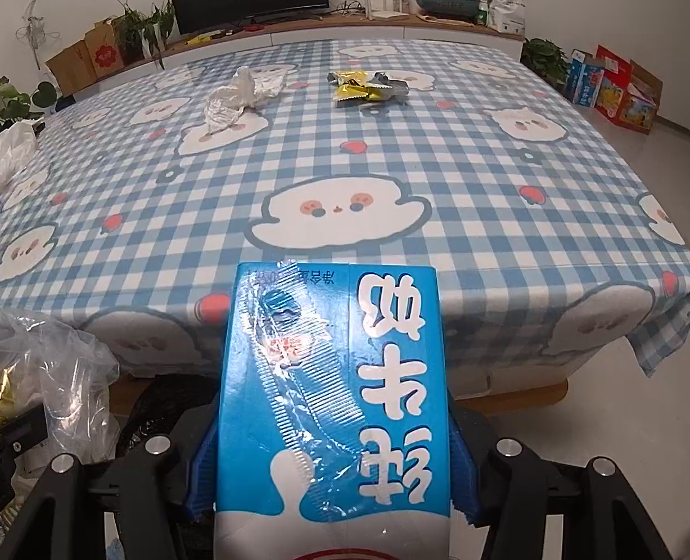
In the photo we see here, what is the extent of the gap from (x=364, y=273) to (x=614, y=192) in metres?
0.309

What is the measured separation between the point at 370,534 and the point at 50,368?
16.3cm

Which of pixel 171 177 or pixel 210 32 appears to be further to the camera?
pixel 210 32

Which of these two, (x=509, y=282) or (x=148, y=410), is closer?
(x=509, y=282)

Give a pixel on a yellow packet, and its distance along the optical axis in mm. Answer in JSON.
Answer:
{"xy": [360, 91], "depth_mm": 343}

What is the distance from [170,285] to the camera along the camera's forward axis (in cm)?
20.6

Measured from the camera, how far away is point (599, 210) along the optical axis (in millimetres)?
237

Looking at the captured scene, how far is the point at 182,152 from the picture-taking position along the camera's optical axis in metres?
0.313

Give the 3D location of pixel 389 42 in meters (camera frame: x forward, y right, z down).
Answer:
(0.536, 0.086, -0.445)

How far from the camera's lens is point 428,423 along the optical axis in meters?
0.084

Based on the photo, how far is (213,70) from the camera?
495 millimetres

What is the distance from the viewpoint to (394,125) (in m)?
0.316

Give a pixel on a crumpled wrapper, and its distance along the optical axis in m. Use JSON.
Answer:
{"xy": [239, 94], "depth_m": 0.340}

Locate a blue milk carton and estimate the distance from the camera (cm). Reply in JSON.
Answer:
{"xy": [335, 431], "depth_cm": 8.2}

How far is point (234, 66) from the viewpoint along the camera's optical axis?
0.492m

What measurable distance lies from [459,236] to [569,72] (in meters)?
2.062

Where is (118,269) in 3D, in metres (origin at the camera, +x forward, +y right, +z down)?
(0.219, -0.168, -0.009)

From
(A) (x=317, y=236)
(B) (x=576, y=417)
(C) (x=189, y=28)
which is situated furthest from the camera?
(C) (x=189, y=28)

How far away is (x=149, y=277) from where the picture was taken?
213mm

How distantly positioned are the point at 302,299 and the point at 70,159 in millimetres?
496
